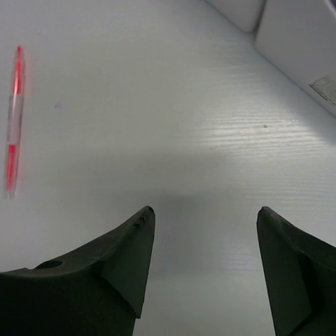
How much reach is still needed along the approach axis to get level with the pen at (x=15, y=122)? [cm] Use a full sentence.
The forward distance from the fingertips along the approach axis to the pen at (x=15, y=122) is 13.1 cm.

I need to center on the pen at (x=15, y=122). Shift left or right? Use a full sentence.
Measured against the claw, the pen at (x=15, y=122) lies left.

